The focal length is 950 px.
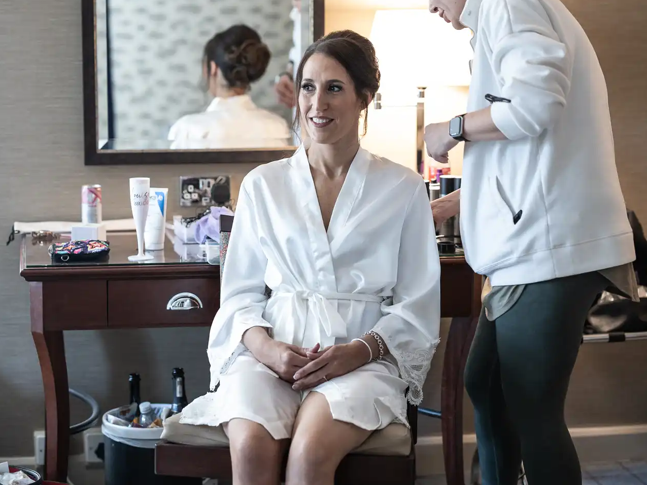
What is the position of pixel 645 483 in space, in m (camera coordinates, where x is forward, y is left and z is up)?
(2.94, -0.99, -0.74)

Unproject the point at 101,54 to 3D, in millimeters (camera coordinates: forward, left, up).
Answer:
(2666, 630, 534)

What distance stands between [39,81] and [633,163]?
1.83m

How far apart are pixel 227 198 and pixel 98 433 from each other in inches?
31.0

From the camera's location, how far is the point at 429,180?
274 cm

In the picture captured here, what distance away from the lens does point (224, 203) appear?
280 cm

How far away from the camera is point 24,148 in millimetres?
2689

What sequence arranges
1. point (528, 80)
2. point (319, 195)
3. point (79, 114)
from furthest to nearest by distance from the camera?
1. point (79, 114)
2. point (319, 195)
3. point (528, 80)

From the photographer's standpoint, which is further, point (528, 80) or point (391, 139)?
point (391, 139)

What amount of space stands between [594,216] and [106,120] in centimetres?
146

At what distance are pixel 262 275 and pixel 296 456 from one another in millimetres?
499

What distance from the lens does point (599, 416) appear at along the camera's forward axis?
3111mm

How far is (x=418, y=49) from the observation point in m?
2.67

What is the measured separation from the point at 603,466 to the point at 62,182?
1911mm

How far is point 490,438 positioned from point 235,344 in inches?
25.0

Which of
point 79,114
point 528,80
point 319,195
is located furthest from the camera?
point 79,114

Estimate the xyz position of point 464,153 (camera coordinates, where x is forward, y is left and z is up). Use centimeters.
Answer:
(196, -29, 18)

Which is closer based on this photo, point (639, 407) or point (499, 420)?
point (499, 420)

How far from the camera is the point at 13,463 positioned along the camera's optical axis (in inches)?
110

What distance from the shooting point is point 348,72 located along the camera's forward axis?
212cm

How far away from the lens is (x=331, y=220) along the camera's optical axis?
2099 millimetres

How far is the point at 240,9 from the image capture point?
8.92 ft

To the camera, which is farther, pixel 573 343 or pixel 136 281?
pixel 136 281
